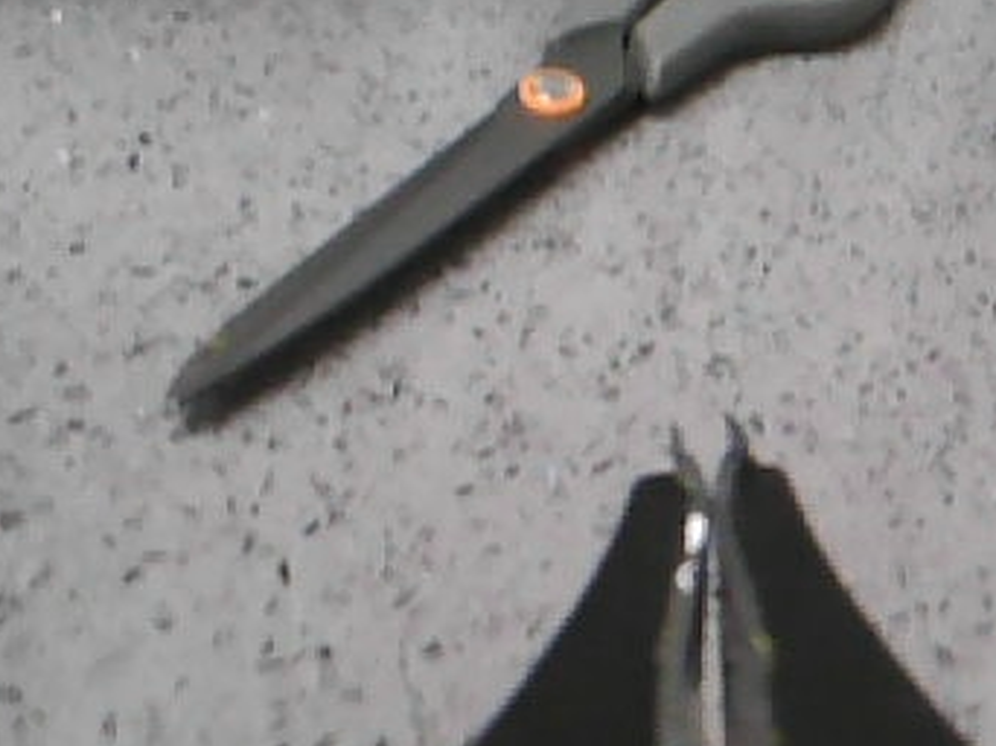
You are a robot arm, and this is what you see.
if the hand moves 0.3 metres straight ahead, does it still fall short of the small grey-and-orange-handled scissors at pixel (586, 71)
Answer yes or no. no
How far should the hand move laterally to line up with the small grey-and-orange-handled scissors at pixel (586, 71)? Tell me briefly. Approximately 0.019 metres to the left.
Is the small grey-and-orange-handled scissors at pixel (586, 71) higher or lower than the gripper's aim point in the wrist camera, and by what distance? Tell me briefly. 0.008 metres up in the wrist view.
